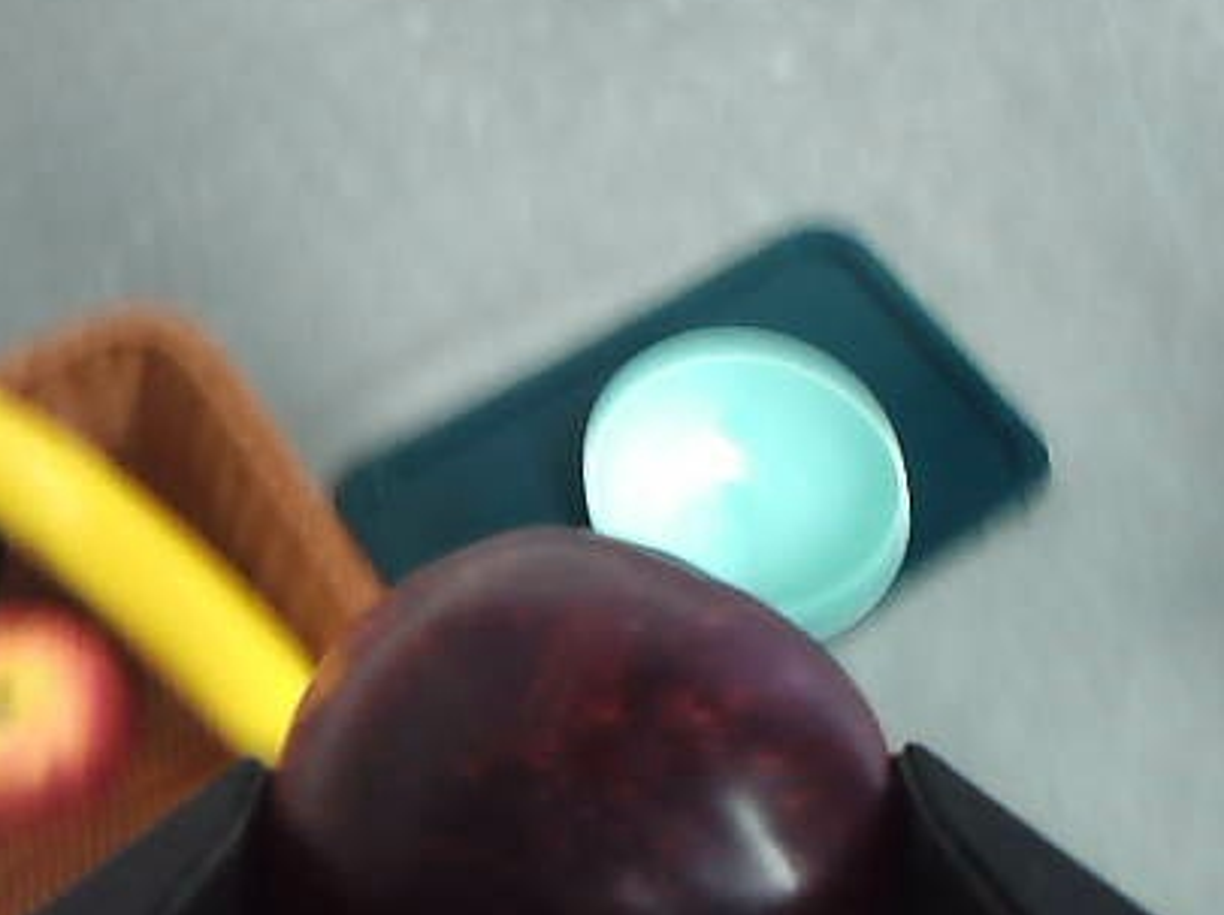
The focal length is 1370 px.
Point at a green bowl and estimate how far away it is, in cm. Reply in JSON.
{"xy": [748, 475], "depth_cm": 55.3}
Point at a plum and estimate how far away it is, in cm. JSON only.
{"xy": [584, 862], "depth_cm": 10.7}
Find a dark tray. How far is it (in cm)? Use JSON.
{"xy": [965, 439], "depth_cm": 58.1}
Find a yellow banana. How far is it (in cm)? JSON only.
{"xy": [83, 539], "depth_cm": 46.9}
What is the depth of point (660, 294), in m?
0.61
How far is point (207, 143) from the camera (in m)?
0.62
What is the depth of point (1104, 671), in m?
0.54
